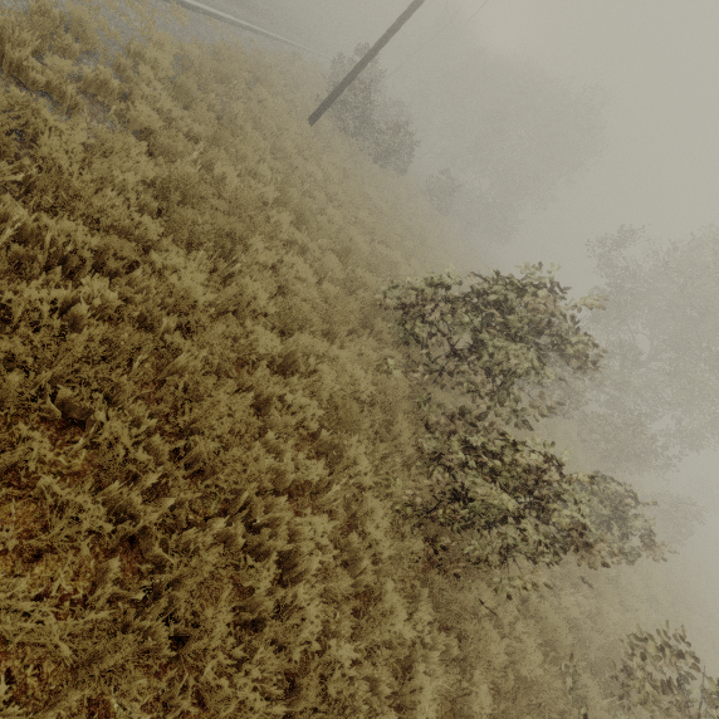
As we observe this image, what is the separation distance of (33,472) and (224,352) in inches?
79.6

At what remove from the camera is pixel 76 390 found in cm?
315

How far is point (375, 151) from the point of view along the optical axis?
20683 millimetres

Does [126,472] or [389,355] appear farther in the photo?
[389,355]

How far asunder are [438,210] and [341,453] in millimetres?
27648

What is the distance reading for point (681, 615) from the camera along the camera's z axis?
43.2 ft

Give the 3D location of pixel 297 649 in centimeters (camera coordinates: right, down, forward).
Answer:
(-50, 229, 328)

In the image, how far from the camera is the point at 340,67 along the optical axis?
2442 cm

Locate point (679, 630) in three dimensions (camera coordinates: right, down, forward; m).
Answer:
(8.66, 7.31, 11.47)

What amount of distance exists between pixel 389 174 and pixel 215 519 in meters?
22.3

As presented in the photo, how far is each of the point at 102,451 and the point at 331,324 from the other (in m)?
4.33

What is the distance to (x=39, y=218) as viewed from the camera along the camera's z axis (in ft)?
12.7

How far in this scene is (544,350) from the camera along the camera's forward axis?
28.4 ft

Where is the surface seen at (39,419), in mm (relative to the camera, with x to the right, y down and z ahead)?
(-2505, 459, 3102)

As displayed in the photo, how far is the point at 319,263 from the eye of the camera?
806 cm

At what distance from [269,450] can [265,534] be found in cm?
109

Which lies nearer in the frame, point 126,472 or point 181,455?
point 126,472

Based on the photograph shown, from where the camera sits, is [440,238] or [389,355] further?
[440,238]

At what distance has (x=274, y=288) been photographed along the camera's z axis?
615 cm

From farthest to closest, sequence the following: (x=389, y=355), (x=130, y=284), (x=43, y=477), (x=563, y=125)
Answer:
(x=563, y=125), (x=389, y=355), (x=130, y=284), (x=43, y=477)

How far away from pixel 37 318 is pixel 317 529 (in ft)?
10.3

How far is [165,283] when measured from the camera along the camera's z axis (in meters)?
4.35

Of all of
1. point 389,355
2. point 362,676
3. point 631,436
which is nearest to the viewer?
point 362,676
